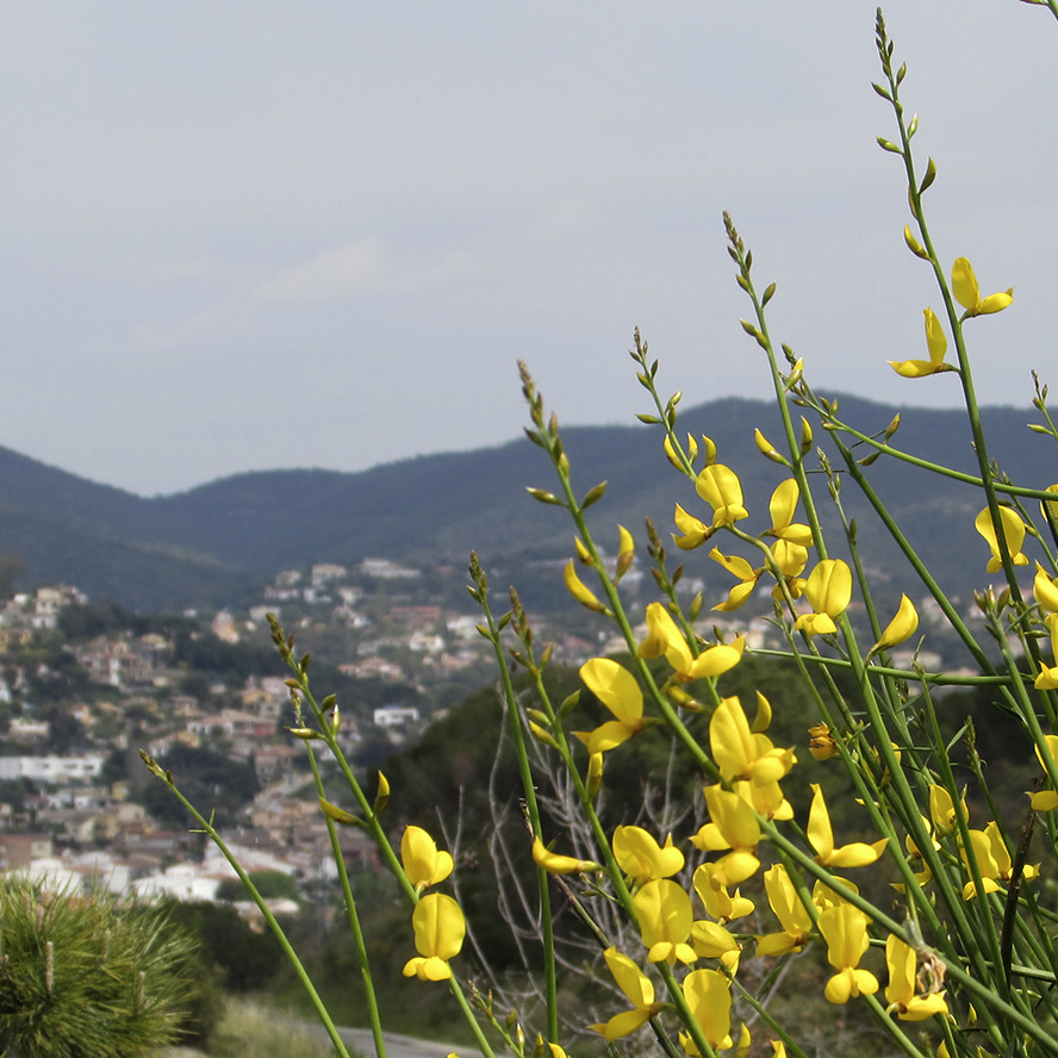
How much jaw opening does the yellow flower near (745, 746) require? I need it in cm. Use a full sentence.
The yellow flower near (745, 746) measures 1.6 cm across.

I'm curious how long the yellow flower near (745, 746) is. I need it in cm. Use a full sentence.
At full length, the yellow flower near (745, 746) measures close to 2.4 cm.

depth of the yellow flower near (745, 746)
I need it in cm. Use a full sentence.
The yellow flower near (745, 746) lies at roughly 42.5 cm from the camera.

